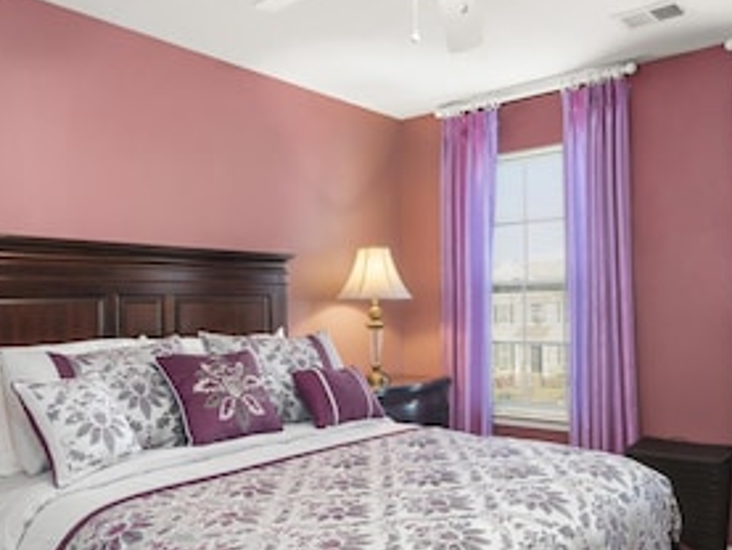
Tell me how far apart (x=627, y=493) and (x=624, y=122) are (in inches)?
93.2

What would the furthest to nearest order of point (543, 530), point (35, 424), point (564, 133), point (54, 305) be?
point (564, 133), point (54, 305), point (35, 424), point (543, 530)

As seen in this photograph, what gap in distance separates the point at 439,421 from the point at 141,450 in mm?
2143

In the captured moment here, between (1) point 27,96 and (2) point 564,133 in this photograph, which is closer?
(1) point 27,96

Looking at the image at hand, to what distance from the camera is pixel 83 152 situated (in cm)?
338

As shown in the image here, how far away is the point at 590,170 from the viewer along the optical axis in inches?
154

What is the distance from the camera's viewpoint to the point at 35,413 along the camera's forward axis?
241cm

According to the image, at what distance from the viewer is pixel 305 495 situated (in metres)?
2.05

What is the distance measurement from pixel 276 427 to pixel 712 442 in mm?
2326

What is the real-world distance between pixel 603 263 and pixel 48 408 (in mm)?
2835

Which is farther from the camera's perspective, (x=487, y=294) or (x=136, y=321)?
(x=487, y=294)

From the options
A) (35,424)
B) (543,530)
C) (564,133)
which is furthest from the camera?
(564,133)

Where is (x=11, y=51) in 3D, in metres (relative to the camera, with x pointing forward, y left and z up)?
(3.19, 1.45, 0.91)

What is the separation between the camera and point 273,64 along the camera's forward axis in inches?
158

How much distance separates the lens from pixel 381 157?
16.0 feet

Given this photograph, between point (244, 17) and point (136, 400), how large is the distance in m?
1.84

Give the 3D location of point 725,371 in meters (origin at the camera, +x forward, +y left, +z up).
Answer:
(3.44, -1.92, -0.51)

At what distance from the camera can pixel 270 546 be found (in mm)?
1627

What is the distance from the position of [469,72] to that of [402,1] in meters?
1.01

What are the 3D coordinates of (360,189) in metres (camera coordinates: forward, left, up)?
(4.70, 0.00, 0.55)

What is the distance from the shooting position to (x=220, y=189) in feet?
12.8

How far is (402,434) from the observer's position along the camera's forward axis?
2949mm
